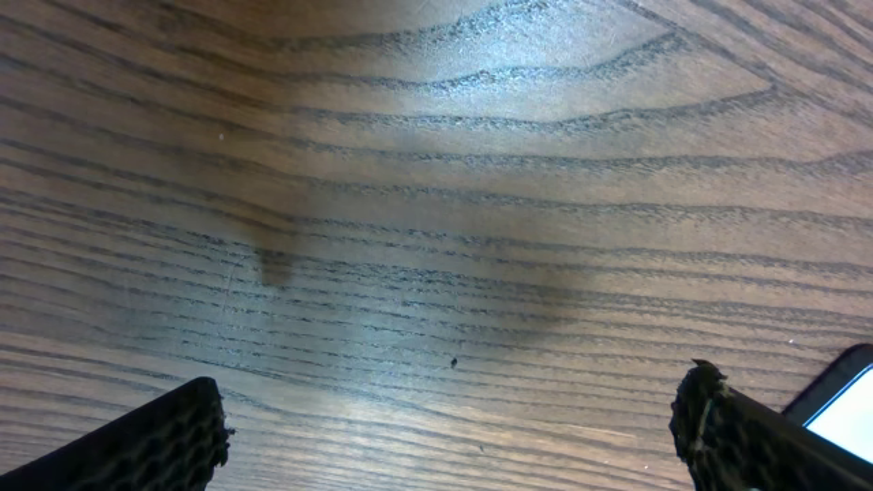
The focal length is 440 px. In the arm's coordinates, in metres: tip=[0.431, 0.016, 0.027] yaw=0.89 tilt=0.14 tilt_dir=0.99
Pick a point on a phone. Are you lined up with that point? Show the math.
Phone: pixel (832, 408)
Spot straight below the gripper: (417, 314)
Error right in the image ≈ 0.151 m
Error up in the image ≈ -0.050 m
Image right, in the arm's axes = (cos(yaw), sin(yaw)) = (cos(0.89), sin(0.89)) = (0.629, 0.777)
Image up, in the arm's axes = (-sin(yaw), cos(yaw)) = (-0.777, 0.629)
Move = error right × image right + error up × image up = 0.151 × (0.629, 0.777) + (-0.050) × (-0.777, 0.629) = (0.134, 0.086) m
Goal = tip + move = (0.431, 0.016) + (0.134, 0.086) = (0.565, 0.102) m
Length of the move = √(0.134² + 0.086²) = 0.159 m
Lined up (within 0.02 m)? 0.159 ≥ 0.02, so no
